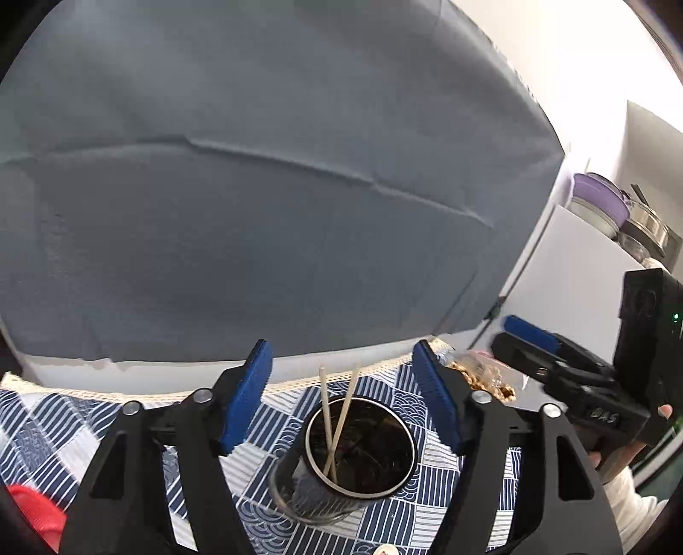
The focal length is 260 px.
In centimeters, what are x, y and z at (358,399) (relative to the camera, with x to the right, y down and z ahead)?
(1.7, 11.3, 22.5)

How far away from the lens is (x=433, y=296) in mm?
514

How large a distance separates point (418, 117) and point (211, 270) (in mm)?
309

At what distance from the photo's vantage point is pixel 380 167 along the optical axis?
0.29m

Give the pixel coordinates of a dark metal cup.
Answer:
(354, 453)

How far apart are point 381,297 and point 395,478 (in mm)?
300

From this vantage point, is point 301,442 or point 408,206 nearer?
point 301,442

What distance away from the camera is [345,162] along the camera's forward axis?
0.27 metres

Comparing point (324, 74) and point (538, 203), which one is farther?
point (538, 203)

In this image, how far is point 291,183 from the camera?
10.22 inches

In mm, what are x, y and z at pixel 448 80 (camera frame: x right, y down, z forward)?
(140, -257, 250)

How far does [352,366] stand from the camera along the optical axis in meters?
0.47

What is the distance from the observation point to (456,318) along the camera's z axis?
0.63m

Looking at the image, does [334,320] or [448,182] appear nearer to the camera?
[448,182]

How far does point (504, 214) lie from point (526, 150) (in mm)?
149

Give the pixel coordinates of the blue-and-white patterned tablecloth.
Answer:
[64, 419]

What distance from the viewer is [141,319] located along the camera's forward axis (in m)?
0.27

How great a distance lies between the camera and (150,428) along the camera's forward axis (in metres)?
0.06

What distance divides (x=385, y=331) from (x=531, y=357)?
0.40 metres
